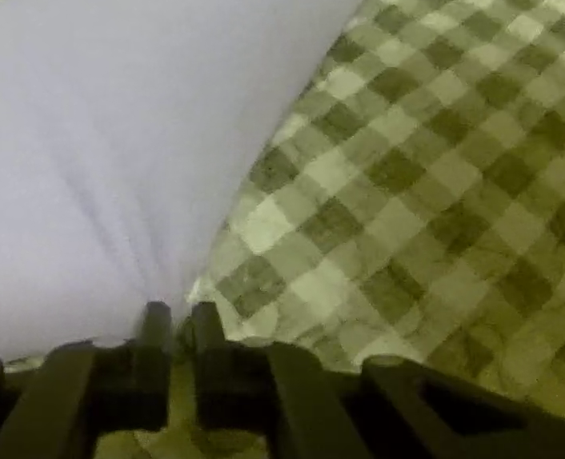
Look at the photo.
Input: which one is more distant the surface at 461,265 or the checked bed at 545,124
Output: The checked bed at 545,124.
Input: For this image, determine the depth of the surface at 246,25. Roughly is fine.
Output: 26 cm.
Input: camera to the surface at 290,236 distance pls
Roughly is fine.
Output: 20 cm.
